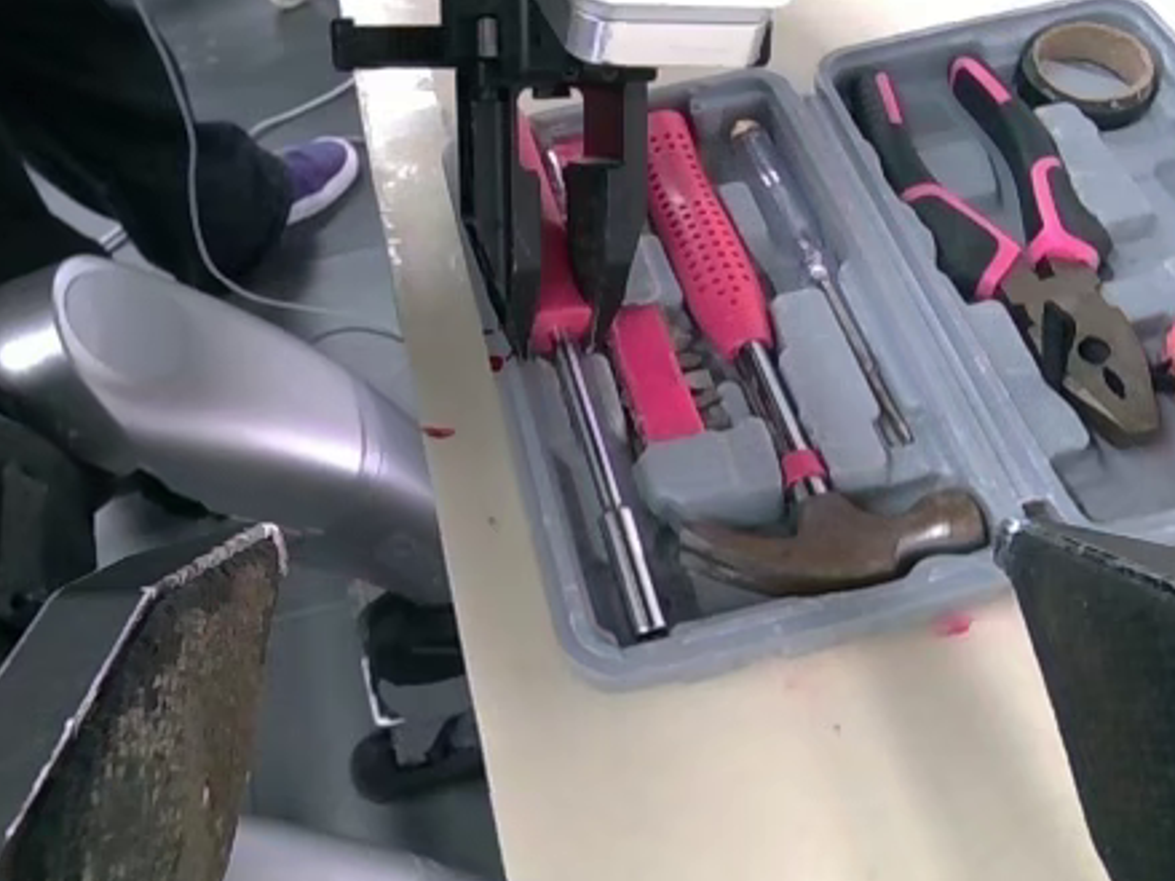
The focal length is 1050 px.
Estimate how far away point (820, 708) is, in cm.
25.0
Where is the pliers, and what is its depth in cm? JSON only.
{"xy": [1090, 357], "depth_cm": 28.5}
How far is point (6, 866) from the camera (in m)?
0.05
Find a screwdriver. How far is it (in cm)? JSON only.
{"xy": [750, 137], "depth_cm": 33.6}
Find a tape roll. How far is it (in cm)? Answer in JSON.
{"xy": [1079, 44], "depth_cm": 34.8}
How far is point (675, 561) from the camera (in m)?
0.27
